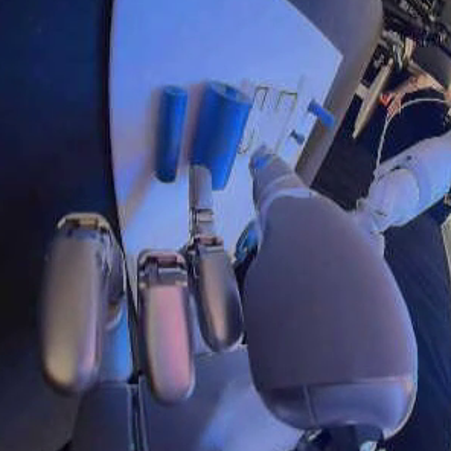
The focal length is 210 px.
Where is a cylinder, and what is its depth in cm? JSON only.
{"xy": [224, 108], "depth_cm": 12.4}
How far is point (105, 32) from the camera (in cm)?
6.4
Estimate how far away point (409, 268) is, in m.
1.526
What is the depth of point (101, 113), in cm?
8.5
